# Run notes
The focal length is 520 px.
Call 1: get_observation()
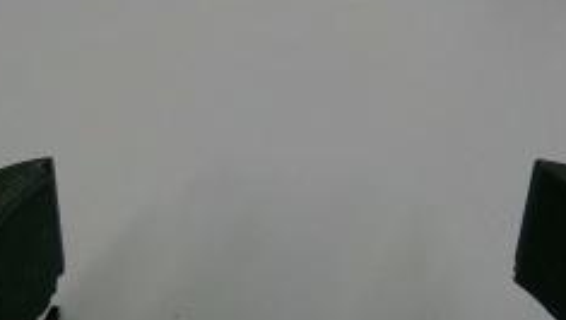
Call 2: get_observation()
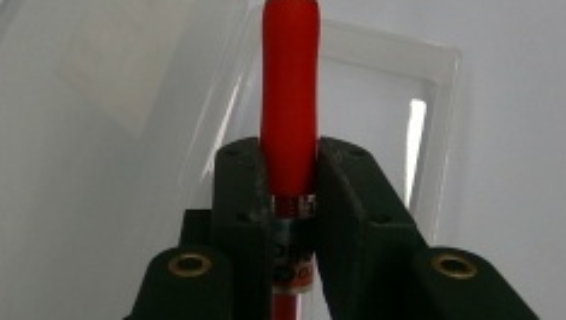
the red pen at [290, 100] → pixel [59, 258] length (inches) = 2.7
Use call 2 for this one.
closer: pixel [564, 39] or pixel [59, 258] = pixel [59, 258]
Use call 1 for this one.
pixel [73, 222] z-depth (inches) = 7.0
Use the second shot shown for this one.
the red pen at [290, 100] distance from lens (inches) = 3.8
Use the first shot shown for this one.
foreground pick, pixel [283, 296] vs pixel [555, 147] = pixel [283, 296]
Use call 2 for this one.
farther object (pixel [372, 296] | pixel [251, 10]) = pixel [251, 10]
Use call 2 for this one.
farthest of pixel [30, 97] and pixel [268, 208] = pixel [30, 97]
